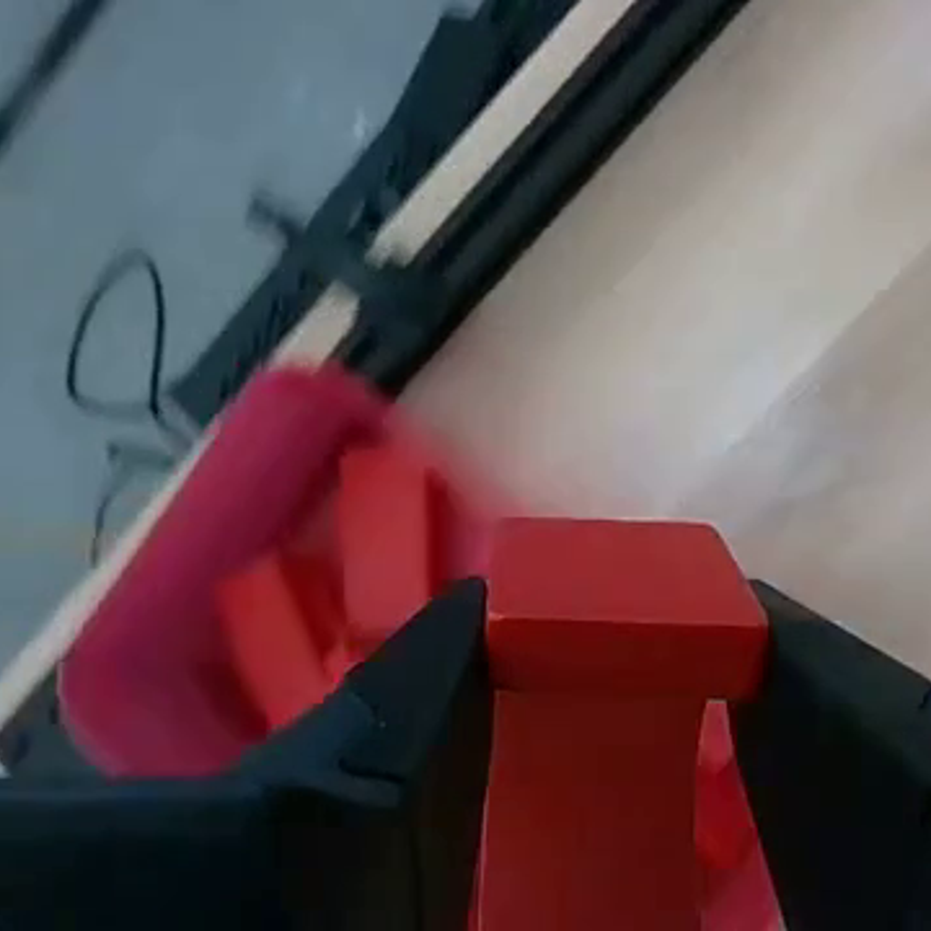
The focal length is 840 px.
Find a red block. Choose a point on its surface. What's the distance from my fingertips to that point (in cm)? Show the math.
Where the fingertips would meet: at (615, 620), depth ≈ 11.0 cm
Red block: at (624, 609), depth ≈ 8.8 cm
Forward = object depth - fingertip depth = 8.8 - 11.0 = -2.2 cm
Right of the fingertips ≈ -0.1 cm
Down from the fingertips ≈ -0.5 cm
Distance = sqrt(forward^2 + right^2 + down^2) = sqrt((-2.2)^2 + (-0.1)^2 + (-0.5)^2) = 2.3 cm
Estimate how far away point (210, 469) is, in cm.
23.2
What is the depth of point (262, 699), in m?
0.264
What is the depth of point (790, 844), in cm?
8.3
